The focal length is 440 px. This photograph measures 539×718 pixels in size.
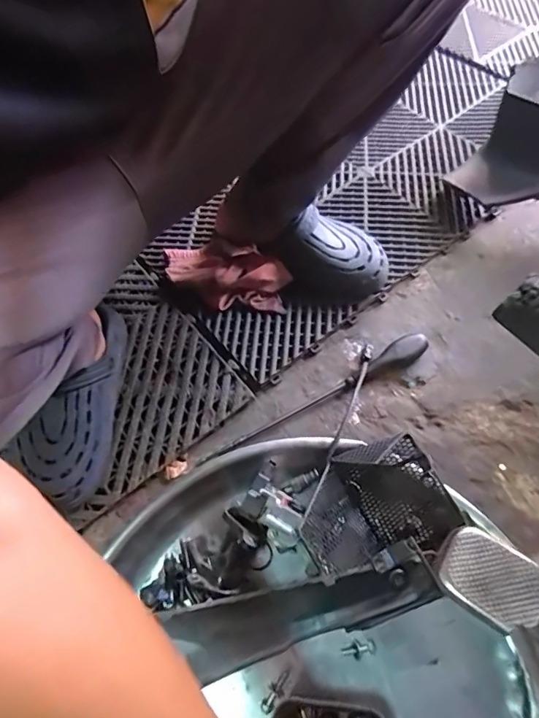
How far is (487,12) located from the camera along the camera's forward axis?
102.7 cm

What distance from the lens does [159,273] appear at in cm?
67.0

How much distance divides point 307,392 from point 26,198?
38.4cm

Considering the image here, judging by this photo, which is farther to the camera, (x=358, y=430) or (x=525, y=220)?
(x=525, y=220)

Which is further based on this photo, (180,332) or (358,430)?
(180,332)

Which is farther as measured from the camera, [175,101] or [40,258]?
[175,101]

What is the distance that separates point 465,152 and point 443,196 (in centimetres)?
12.5

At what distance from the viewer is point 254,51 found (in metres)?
0.379

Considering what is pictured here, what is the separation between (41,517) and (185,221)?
60.5cm

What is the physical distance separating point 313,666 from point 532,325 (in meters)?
0.384

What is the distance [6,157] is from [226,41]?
20.3cm

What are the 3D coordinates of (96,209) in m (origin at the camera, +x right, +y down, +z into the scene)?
(-0.147, -0.127, 0.371)

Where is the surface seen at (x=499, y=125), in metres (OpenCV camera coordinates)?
(0.361, -0.367, 0.688)

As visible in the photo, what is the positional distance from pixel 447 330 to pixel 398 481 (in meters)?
0.255

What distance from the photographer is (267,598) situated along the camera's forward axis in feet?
1.521

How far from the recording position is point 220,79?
1.272ft

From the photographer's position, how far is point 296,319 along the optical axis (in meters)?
0.621

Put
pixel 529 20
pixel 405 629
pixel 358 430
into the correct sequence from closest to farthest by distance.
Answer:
1. pixel 405 629
2. pixel 358 430
3. pixel 529 20

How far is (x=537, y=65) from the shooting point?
78.9 cm

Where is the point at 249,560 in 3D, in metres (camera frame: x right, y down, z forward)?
(-0.022, 0.219, 0.474)

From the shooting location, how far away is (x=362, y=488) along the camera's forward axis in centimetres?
49.5

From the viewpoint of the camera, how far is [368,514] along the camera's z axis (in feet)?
1.605

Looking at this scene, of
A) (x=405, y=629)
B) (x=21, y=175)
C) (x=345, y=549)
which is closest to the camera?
(x=21, y=175)
